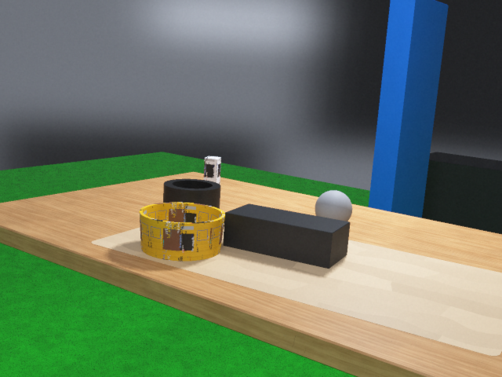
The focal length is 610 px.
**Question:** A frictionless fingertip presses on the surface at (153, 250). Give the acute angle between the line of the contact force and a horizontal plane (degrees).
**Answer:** 5

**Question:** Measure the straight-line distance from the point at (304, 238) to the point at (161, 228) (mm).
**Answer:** 205

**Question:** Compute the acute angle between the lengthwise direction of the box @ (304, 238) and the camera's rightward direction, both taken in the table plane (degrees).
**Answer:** 27

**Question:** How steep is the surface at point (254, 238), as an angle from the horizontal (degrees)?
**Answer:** 90

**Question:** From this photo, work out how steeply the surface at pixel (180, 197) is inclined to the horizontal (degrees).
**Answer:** 90

